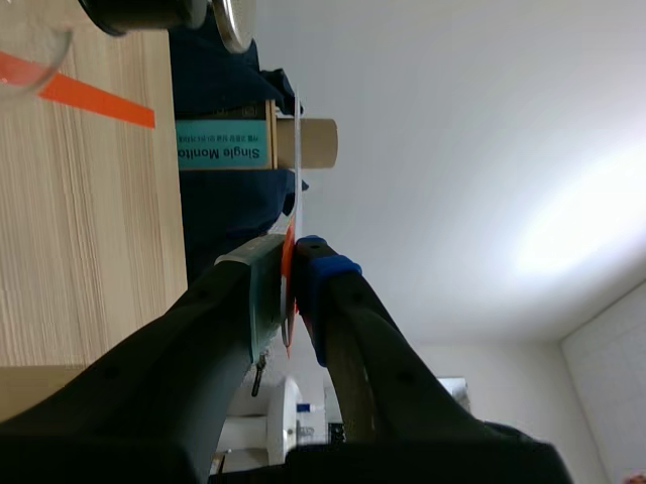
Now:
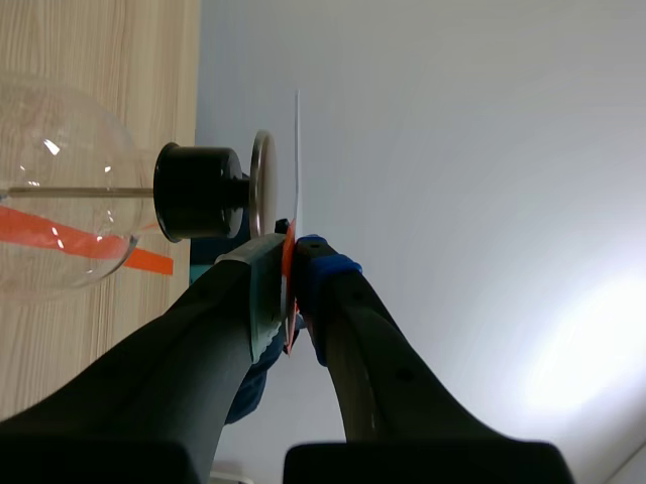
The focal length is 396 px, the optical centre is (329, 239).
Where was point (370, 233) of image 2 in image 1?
[376, 88]
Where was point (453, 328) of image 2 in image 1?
[457, 191]
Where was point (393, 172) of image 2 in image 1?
[404, 13]
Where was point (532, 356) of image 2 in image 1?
[533, 220]
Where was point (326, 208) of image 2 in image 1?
[327, 58]
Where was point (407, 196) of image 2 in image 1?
[419, 42]
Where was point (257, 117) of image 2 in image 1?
out of view
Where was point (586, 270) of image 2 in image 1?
[606, 131]
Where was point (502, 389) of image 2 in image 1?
[498, 251]
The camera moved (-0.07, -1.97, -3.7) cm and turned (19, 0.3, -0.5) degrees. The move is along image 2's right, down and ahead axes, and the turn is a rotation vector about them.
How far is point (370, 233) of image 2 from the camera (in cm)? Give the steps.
Match in image 1: (376, 88)
Lens distortion: small
With the camera's turn undone = (376, 88) rotated by (-19, -0.3, 0.5) degrees = (372, 226)
Parallax in y = 226 - 233 = -7 px, too small to triangulate
Depth by eye ≈ 111.8 cm
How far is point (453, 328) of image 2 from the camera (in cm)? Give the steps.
Match in image 1: (457, 191)
Lens distortion: small
With the camera's turn undone = (457, 191) rotated by (-19, -0.3, 0.5) degrees = (457, 325)
Parallax in x = 457 - 453 = 4 px, too small to triangulate
Depth by eye ≈ 134.0 cm
